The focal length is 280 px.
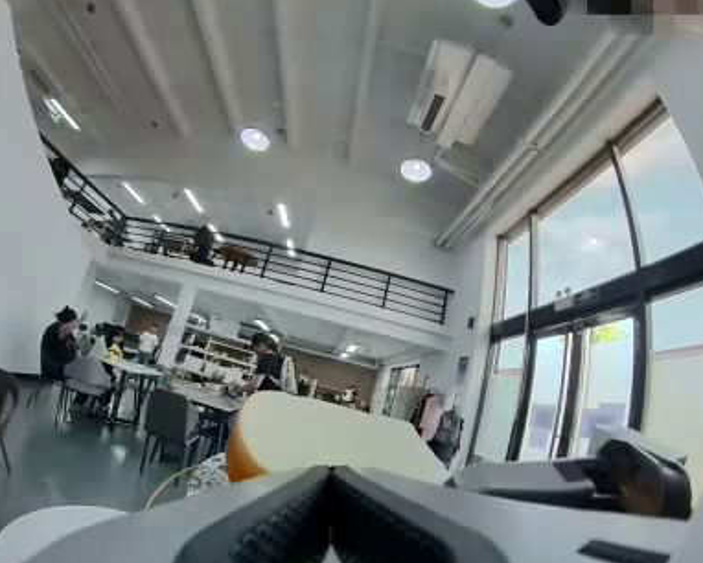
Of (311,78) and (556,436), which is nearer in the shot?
(556,436)

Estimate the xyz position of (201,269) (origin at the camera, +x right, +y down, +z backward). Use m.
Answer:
(-2.847, -0.303, -4.892)

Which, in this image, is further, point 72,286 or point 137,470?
point 72,286

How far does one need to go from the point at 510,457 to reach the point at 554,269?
2412 mm

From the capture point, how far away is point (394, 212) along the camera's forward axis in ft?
19.760

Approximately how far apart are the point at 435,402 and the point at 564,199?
343.5 centimetres

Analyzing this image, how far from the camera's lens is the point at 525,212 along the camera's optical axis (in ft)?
13.328

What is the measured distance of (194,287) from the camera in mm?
4817

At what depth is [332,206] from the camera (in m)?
5.990

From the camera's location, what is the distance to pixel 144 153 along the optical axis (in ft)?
18.888

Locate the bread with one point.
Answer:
[319, 438]

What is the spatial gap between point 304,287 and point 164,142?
5.256m

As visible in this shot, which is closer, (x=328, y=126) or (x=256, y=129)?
(x=256, y=129)

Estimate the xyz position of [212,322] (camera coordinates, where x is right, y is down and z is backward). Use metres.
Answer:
(-2.541, 0.707, -4.653)

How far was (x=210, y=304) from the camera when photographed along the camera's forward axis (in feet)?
19.822

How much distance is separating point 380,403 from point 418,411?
2.699 meters

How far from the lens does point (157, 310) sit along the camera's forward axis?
22.682ft

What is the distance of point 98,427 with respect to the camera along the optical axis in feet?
6.424
